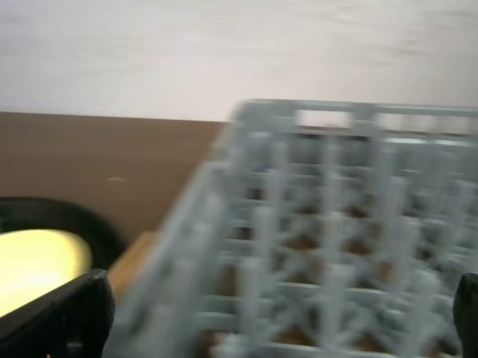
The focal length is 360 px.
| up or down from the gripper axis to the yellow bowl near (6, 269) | down |
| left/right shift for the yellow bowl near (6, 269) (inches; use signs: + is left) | +9.1 |
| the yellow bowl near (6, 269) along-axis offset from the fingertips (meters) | 0.157 |
